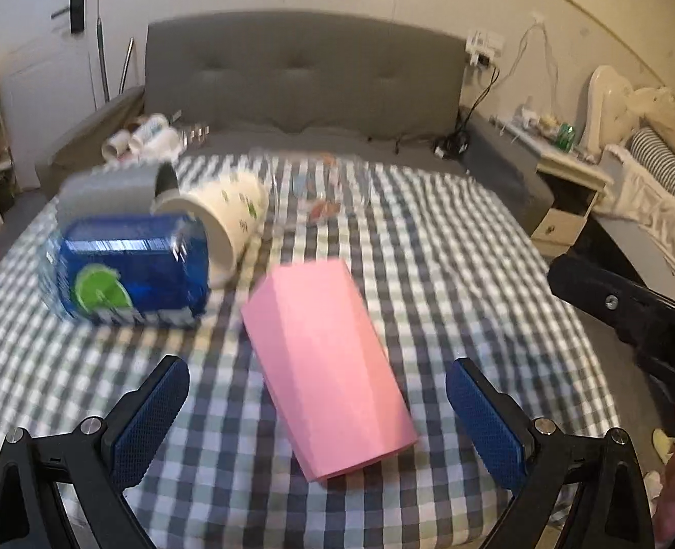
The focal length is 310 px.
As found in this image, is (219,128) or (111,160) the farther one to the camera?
(219,128)

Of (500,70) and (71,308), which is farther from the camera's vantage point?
(500,70)

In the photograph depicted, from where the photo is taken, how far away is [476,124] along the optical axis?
926mm

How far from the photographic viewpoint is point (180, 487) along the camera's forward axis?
0.117m

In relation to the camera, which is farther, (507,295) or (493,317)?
(507,295)

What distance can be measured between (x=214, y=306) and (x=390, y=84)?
3.403ft

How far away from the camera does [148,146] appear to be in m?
0.768

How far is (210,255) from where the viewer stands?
0.647 feet

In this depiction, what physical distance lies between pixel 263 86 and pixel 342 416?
42.94 inches

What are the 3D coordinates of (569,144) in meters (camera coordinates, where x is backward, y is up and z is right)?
(-0.862, 0.475, 0.877)

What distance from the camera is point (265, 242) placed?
0.847 ft

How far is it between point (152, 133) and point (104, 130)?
176 mm

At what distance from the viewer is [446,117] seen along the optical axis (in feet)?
3.303

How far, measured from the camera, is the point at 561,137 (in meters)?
0.870

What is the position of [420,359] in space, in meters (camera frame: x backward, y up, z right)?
(-0.196, -0.056, 0.055)

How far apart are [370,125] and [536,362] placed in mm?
1004

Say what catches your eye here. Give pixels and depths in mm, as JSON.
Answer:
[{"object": "grey tube", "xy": [109, 191], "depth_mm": 184}, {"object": "blue bottle", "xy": [124, 273], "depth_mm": 143}, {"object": "pink cup", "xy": [328, 370], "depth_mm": 127}, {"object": "paper cup", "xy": [221, 222], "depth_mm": 180}, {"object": "checked tablecloth", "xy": [456, 278], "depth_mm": 253}]

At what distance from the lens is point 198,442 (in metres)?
0.138
